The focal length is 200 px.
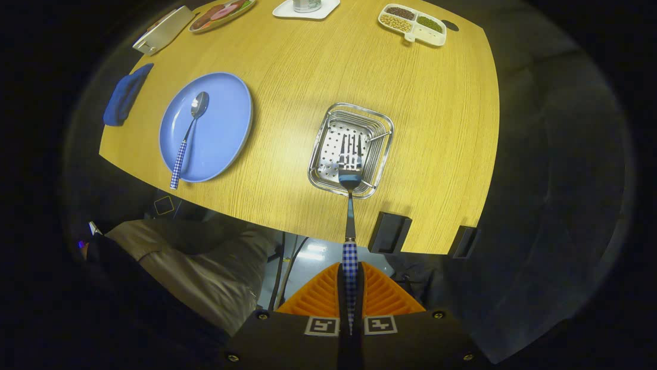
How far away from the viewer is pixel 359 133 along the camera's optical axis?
281 millimetres

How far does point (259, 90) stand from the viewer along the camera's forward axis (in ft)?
0.935

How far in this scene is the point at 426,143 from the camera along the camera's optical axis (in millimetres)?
299

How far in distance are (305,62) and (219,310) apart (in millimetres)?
523

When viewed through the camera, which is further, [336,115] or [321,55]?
[321,55]

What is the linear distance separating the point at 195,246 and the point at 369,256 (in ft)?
3.380

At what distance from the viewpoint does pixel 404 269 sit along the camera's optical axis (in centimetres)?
116.2

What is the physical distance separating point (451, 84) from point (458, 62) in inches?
3.67

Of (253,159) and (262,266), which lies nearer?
(253,159)

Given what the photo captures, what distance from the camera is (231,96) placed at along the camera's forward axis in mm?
275

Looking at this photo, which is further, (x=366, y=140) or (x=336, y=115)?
(x=366, y=140)

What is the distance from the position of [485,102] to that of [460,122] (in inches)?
4.61

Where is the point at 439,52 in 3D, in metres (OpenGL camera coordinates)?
(0.227, 0.340, -0.276)

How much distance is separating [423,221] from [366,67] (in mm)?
337

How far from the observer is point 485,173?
12.00 inches

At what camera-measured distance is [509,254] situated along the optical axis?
23.0 cm

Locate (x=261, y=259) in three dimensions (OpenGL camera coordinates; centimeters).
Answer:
(-20.9, -25.3, -52.7)

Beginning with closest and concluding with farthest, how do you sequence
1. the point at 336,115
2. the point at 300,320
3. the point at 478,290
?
1. the point at 300,320
2. the point at 336,115
3. the point at 478,290

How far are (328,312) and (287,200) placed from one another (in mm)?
241

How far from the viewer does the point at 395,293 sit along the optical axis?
0.286 feet

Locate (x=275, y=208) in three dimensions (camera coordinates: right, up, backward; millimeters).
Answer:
(-86, -42, -307)

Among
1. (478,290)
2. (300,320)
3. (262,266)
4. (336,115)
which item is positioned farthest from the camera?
(262,266)

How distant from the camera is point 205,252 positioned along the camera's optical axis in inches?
15.30
